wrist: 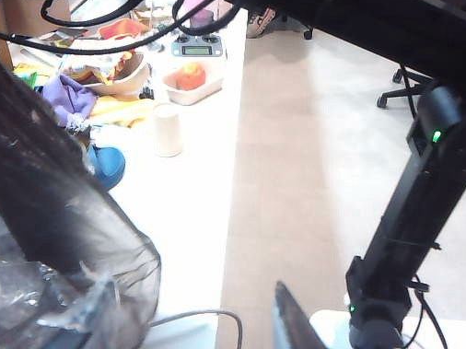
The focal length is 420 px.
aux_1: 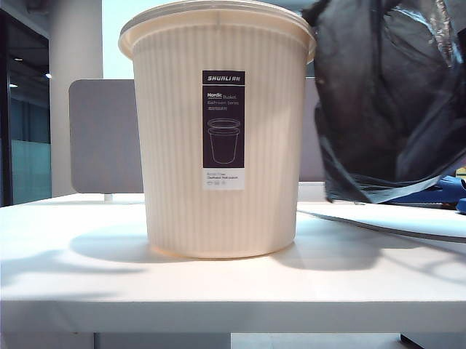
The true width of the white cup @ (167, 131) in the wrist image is 0.06 metres.
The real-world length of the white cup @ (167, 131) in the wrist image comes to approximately 0.11 metres.
